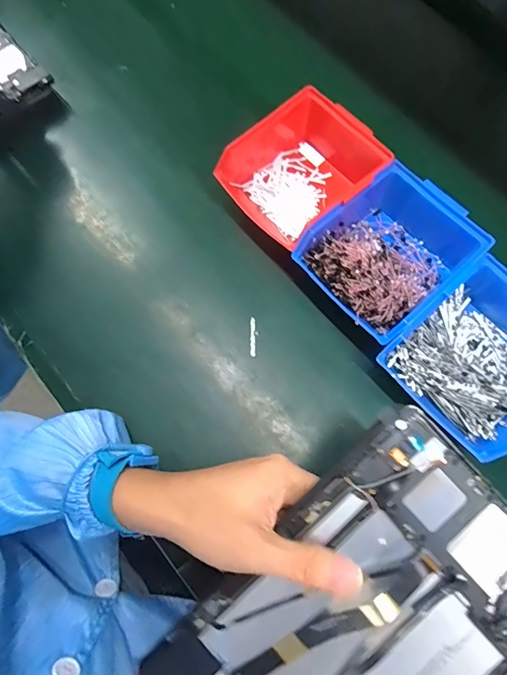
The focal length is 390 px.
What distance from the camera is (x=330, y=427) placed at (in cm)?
35.7

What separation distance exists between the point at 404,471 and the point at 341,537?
5.7 cm

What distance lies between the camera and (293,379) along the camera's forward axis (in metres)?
0.37

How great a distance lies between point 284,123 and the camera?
416mm

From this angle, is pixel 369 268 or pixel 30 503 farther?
pixel 369 268

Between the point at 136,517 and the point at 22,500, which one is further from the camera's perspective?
the point at 22,500

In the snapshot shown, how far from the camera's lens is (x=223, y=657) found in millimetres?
239

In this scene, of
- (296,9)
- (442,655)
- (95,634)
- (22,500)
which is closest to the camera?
(442,655)

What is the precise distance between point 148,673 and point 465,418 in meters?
0.30

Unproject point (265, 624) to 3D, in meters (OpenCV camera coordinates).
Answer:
(0.007, 0.179, 0.242)

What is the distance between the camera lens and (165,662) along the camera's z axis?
0.787 ft

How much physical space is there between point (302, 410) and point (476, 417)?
147 millimetres

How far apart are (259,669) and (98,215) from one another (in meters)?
0.41

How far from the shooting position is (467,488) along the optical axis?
0.24 metres

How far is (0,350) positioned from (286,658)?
23.30 inches

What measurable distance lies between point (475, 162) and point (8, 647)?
1.10 metres

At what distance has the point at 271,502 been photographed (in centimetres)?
24.4

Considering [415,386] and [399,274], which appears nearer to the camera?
[415,386]

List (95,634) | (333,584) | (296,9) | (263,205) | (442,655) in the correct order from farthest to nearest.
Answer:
(296,9)
(263,205)
(95,634)
(442,655)
(333,584)

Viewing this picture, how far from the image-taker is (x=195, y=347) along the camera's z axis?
38.0 cm

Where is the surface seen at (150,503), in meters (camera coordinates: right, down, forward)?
(-0.066, 0.106, 0.248)

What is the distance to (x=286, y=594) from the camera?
0.24 metres

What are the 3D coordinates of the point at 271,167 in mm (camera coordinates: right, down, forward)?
(21, -188, 430)
